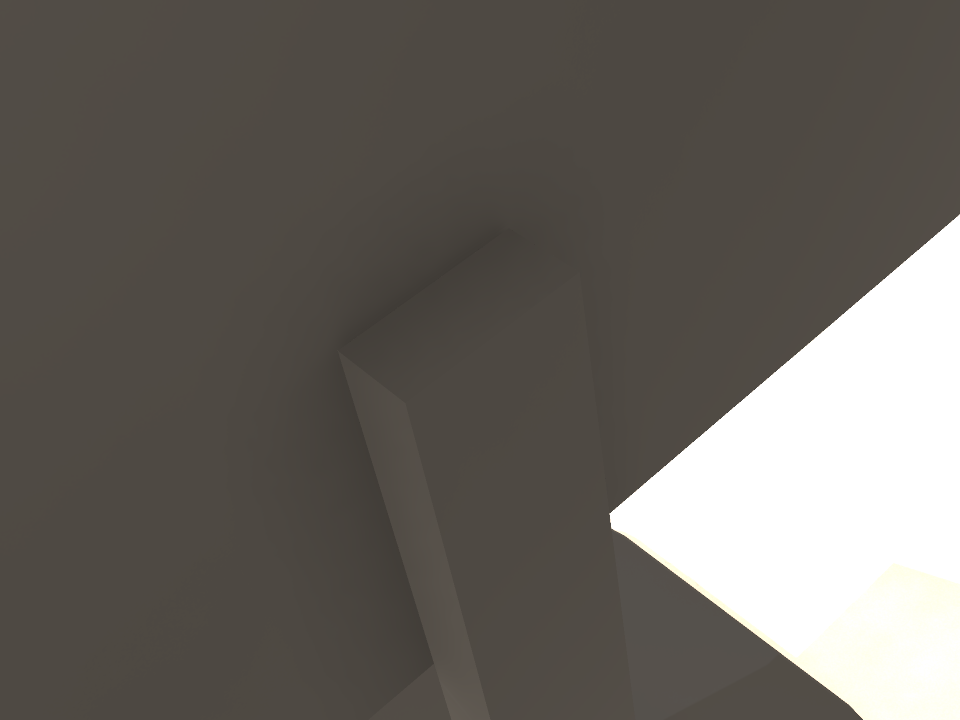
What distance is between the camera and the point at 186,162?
0.280 meters

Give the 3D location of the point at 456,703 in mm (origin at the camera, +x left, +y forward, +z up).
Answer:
(7, 440, -106)

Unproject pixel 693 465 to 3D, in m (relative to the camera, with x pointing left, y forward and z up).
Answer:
(-0.097, 0.651, -0.048)

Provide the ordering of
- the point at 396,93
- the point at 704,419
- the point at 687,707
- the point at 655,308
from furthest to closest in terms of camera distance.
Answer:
the point at 687,707, the point at 704,419, the point at 655,308, the point at 396,93

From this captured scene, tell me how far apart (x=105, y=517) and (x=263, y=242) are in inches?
2.74

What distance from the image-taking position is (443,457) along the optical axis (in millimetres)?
340

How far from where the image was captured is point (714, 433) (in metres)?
0.663

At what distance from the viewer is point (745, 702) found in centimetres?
55.5

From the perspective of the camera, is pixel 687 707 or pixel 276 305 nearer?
pixel 276 305

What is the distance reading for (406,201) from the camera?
328 mm

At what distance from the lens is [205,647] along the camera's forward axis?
0.357 m

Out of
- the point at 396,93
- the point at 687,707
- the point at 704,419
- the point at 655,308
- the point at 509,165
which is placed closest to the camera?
the point at 396,93

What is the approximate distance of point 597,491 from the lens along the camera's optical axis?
1.306 ft

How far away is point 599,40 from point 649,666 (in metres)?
0.304

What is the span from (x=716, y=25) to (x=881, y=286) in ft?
1.203

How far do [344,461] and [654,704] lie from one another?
0.251 m

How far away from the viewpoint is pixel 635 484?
46.8cm

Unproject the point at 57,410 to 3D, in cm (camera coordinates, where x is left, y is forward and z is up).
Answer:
(8.5, 28.8, -1.0)

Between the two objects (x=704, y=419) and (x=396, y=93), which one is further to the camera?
(x=704, y=419)

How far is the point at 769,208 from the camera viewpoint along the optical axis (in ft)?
1.445

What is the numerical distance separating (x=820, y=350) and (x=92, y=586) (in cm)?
45.0

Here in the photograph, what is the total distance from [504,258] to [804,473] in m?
0.332

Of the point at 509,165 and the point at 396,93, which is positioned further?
the point at 509,165
